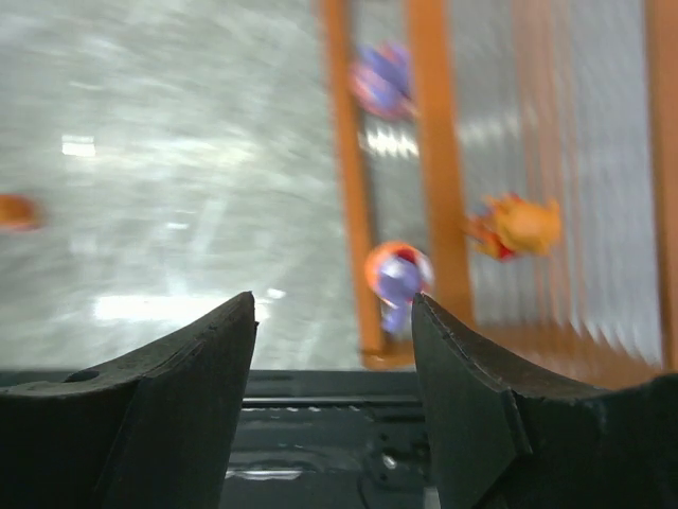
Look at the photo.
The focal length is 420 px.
Is the orange toy @ [17, 209] positioned less than 0.24 meters from the arm's fingertips? Answer: no
The distance from the gripper fingertips to the orange bear figurine @ [514, 227] is what? Answer: 0.092 meters
